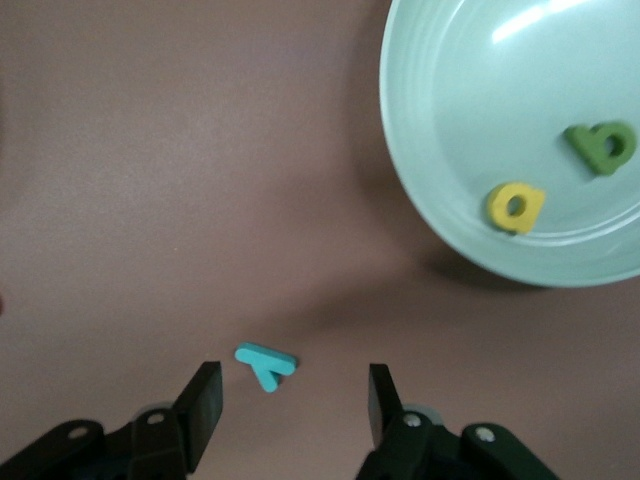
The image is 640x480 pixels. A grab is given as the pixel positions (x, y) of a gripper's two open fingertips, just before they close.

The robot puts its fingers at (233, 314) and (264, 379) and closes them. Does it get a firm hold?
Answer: No

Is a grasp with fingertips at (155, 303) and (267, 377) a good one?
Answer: No

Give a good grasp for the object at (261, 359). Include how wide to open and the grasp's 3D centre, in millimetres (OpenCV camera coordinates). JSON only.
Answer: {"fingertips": [[240, 384], [287, 331]], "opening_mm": 45, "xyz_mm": [-34, 68, 225]}

